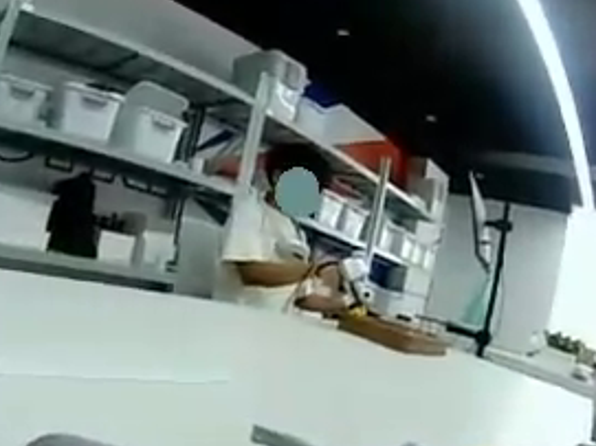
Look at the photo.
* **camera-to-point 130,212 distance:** 281 cm.
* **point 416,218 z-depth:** 500 cm.
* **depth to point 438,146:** 506 cm.
